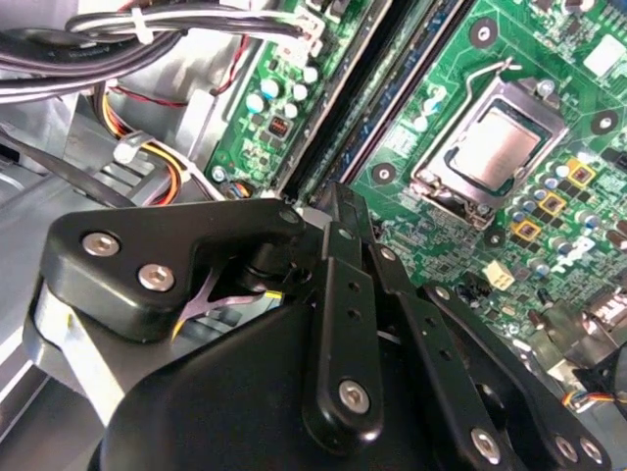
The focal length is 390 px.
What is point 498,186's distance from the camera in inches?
7.66

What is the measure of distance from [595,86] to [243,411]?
0.664ft

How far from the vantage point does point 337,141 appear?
0.188 meters

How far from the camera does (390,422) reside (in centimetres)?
7.3

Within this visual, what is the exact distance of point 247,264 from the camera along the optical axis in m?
0.110

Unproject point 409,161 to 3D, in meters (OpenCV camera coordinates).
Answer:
(0.049, -0.036, 0.195)

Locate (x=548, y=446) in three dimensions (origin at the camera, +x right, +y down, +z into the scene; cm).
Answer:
(4.9, 4.4, 7.9)

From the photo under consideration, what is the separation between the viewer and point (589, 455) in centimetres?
8.2

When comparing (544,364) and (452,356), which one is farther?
(544,364)

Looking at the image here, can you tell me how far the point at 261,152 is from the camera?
196mm

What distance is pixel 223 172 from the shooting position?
20.1 centimetres

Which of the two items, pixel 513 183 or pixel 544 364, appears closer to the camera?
pixel 513 183

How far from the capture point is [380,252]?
0.129 m

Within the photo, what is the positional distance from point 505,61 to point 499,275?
11.2cm

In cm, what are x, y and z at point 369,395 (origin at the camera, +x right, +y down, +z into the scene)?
(1.0, 2.8, 6.7)

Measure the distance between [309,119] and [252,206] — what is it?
80 mm

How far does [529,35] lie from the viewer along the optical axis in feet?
0.541

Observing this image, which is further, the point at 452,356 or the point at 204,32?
the point at 204,32

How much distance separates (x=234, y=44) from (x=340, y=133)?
0.213ft

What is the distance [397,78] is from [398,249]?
0.306 ft

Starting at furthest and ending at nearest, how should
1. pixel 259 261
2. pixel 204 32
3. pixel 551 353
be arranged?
pixel 551 353
pixel 204 32
pixel 259 261

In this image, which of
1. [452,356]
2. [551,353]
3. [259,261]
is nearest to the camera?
[452,356]
